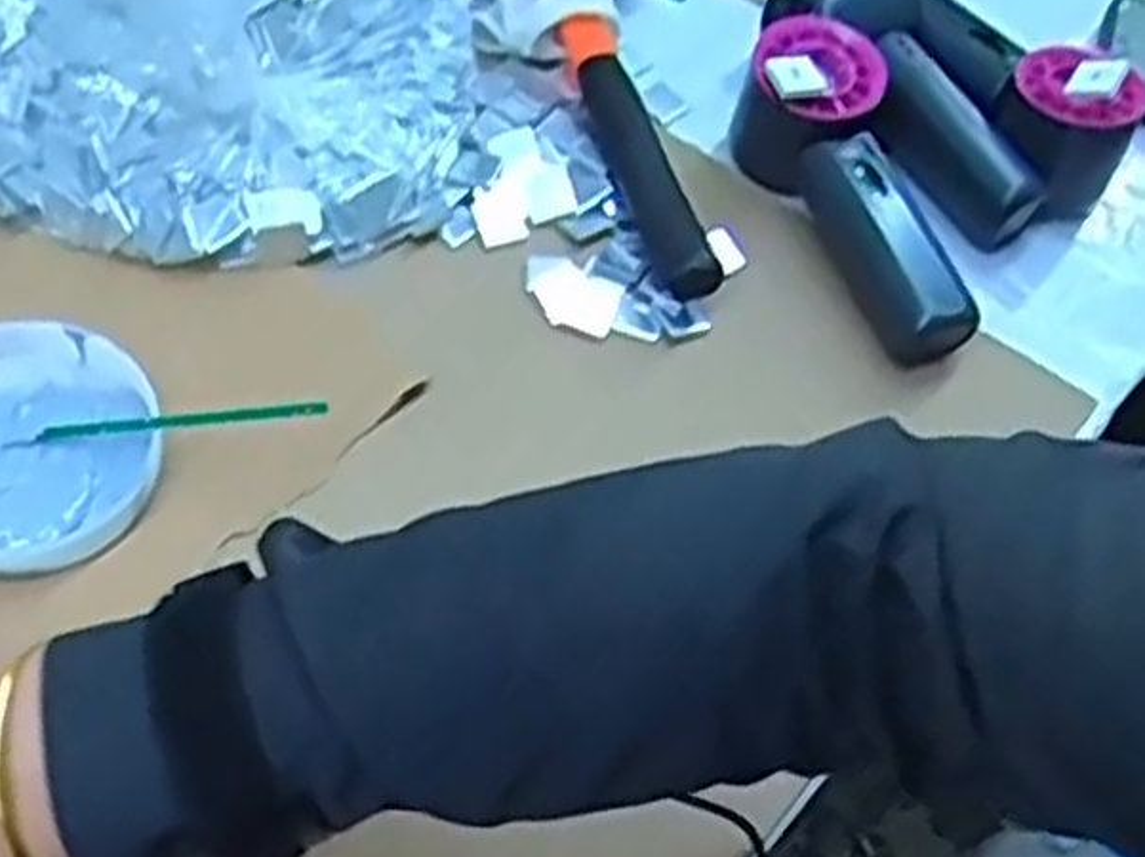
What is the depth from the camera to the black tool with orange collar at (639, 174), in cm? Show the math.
Opposite edges: (572, 15), (700, 298)
True size across the view ≈ 13.4 cm
Size in pixels = √((700 - 572)² + (298 - 15)²) = 311 px
Focal length ≈ 1340 px
Distance from the camera = focal length × true size / size in pixels = 1340 × 13.4 / 311 = 57.7 cm
